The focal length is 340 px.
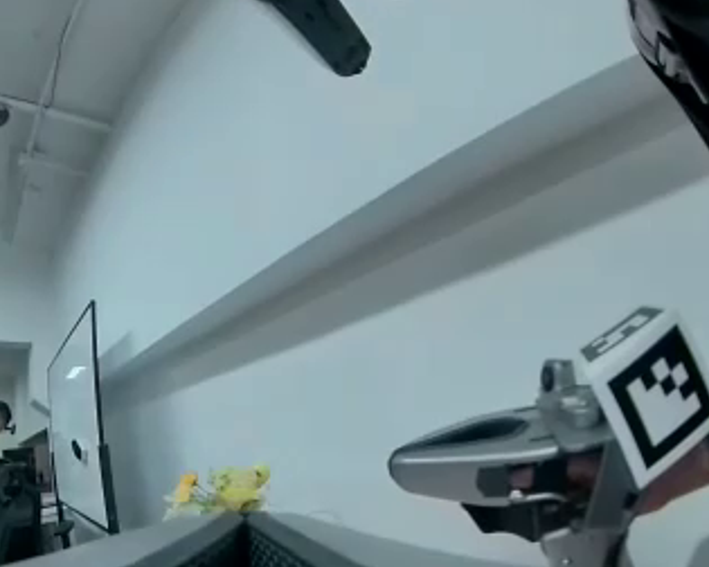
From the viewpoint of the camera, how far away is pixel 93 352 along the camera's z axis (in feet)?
3.150

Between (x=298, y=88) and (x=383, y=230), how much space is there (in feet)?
1.341

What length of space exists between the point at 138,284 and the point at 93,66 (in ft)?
4.365

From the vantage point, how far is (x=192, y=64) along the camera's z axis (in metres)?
1.165

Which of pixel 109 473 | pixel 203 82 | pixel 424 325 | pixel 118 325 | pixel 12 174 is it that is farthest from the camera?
pixel 12 174

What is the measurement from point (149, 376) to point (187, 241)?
2.496ft

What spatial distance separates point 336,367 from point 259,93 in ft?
2.511

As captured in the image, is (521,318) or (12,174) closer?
(521,318)

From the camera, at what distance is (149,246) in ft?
3.702

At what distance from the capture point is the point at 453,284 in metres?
0.713

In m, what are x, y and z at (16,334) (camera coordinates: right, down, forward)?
(-2.659, 0.309, 1.823)

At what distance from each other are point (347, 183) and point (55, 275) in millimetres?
2916

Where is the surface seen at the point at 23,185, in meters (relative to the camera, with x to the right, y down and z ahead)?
(-2.252, -0.844, 1.680)

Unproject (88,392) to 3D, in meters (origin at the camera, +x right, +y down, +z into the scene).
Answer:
(-0.958, 0.386, 0.942)

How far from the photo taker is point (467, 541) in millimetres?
583

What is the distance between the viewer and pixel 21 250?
208.8 centimetres

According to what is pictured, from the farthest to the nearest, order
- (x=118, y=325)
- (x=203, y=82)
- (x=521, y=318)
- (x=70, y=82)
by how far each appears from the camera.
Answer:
(x=70, y=82)
(x=118, y=325)
(x=203, y=82)
(x=521, y=318)

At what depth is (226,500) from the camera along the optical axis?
1.745 feet

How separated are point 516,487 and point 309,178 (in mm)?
677

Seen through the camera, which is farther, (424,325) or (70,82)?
(70,82)

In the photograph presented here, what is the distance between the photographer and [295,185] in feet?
2.466

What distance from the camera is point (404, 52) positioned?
65.6cm

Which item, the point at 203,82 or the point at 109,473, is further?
the point at 203,82
